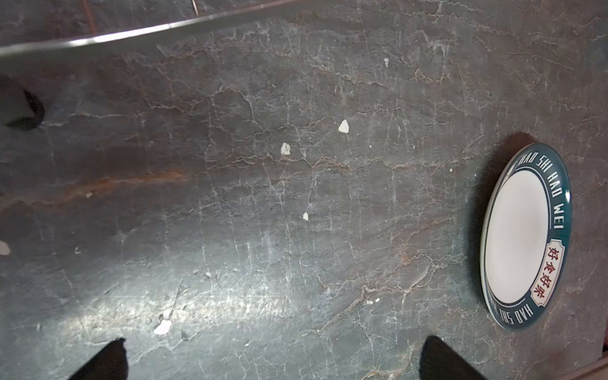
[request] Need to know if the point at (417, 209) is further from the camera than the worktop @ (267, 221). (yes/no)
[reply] yes
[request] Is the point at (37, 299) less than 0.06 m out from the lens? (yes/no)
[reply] no
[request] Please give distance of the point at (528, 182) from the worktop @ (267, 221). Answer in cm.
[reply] 30.2 cm
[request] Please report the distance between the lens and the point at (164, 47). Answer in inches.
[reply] 5.5 in
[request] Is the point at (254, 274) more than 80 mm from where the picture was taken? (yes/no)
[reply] yes
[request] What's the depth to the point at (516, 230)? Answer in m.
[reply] 0.339 m
